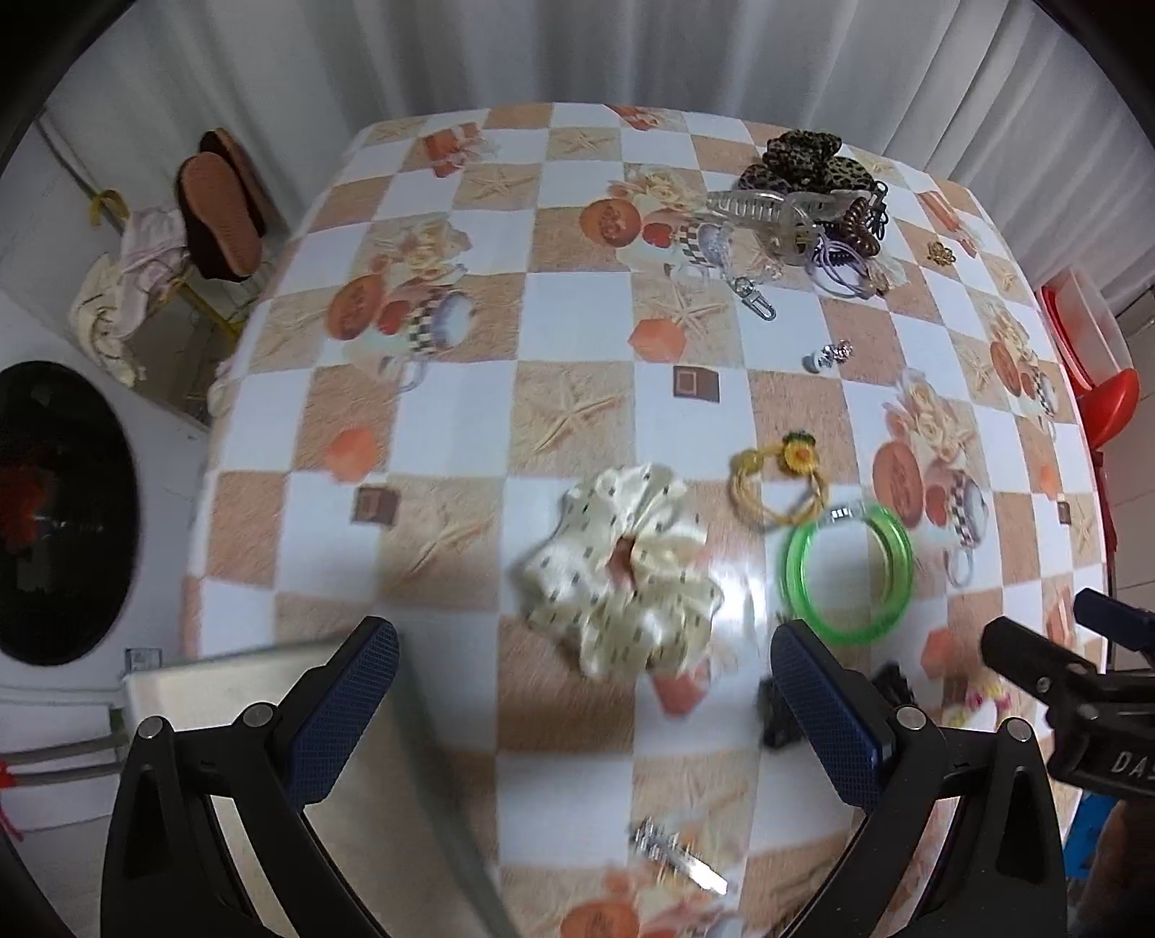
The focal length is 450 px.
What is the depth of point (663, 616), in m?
0.166
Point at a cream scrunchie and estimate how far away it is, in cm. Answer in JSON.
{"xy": [651, 626], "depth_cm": 16.4}
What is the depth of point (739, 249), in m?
0.255
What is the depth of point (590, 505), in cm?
19.3
